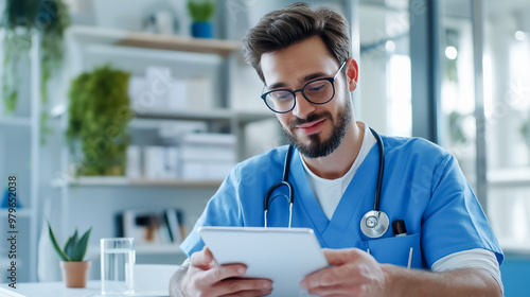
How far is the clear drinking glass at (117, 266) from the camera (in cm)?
151.7
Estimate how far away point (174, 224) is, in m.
3.38
